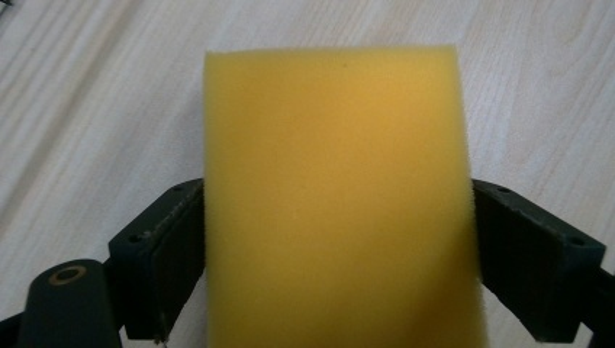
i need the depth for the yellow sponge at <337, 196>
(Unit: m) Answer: 0.075
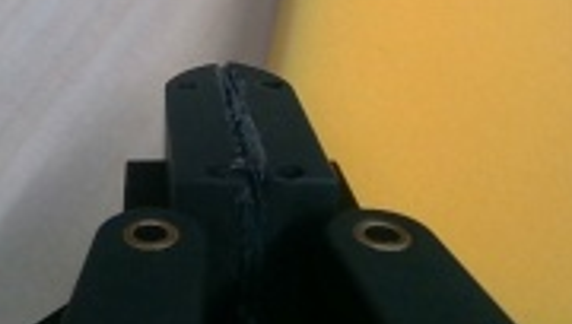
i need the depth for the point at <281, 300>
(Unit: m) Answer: 0.081
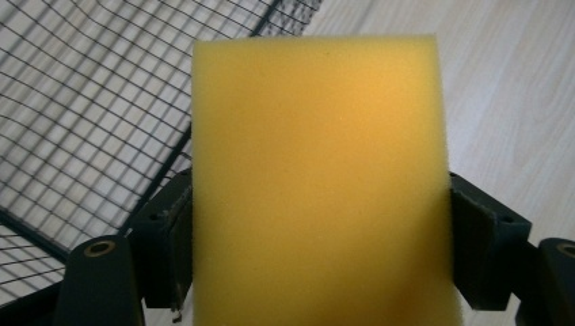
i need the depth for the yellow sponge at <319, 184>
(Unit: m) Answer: 0.075
